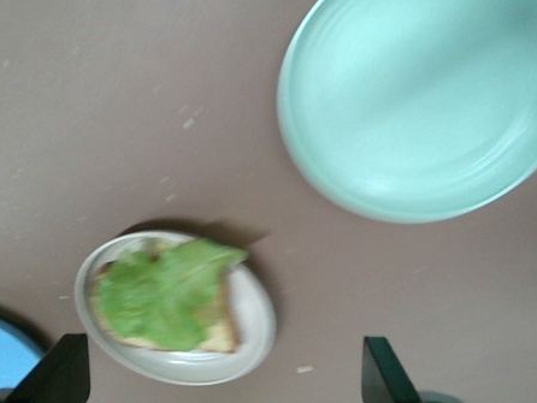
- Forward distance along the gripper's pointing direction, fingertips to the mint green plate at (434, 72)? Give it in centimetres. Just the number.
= 18.6
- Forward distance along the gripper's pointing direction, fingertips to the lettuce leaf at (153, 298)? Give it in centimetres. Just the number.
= 28.5
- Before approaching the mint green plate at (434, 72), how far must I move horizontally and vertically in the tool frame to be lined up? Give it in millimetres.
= right 137, up 115
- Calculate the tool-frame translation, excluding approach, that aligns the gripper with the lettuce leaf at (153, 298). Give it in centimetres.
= left 9.3, down 9.3
